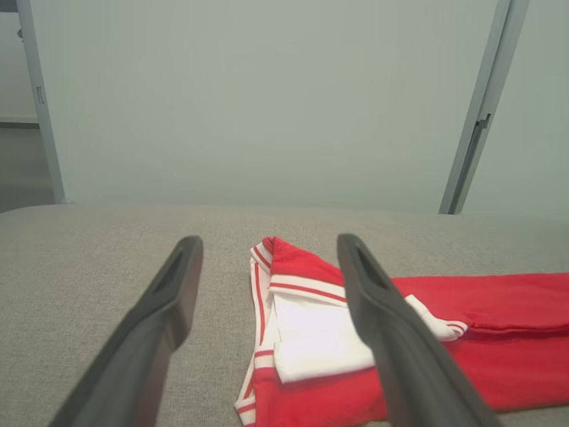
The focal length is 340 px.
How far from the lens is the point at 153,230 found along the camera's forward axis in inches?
17.28

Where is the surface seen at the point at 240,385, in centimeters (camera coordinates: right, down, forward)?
(-3.1, 12.6, 24.4)

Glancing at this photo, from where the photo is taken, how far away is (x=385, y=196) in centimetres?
87.5

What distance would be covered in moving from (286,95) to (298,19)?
14.9 centimetres

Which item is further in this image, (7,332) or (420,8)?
(420,8)

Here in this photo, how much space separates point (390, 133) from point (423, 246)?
17.25 inches

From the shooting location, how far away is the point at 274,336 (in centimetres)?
26.4

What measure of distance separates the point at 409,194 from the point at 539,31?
450 mm

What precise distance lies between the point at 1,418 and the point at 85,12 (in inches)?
28.29

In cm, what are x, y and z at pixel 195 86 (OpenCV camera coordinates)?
(-18.8, -27.2, 72.5)

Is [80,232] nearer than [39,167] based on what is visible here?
Yes

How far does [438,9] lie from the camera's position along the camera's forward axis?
2.328 ft

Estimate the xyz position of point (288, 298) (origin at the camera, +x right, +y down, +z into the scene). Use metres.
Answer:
(0.005, 0.075, 0.298)

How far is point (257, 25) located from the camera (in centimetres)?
68.9

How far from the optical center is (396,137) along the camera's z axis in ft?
2.67

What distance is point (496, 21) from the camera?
730mm

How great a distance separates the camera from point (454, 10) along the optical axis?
714mm

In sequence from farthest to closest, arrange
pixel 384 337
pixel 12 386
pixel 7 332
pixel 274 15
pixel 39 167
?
1. pixel 39 167
2. pixel 274 15
3. pixel 7 332
4. pixel 12 386
5. pixel 384 337

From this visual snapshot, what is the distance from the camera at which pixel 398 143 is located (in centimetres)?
82.0

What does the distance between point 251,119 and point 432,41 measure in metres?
0.43

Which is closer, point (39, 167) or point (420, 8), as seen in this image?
point (420, 8)

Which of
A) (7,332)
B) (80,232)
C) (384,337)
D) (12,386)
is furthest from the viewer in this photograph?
(80,232)

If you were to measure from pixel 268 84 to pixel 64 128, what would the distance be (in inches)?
18.18
